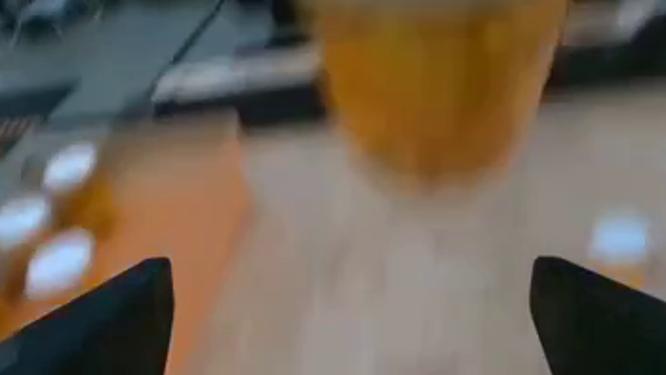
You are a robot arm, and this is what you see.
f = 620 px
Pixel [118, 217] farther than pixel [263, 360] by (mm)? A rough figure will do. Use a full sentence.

The distance from the camera to pixel [118, 217] minus the distance to pixel [263, 360] comes out to 163 mm.

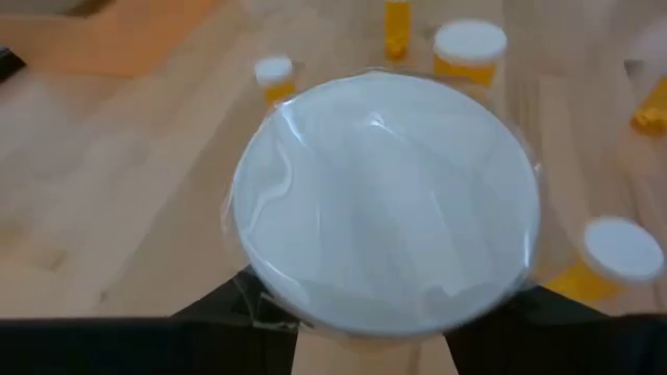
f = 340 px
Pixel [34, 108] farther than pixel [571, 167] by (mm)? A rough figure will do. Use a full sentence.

The distance from the camera to pixel [34, 108] minus the distance to pixel [571, 167] comes out to 117 mm.

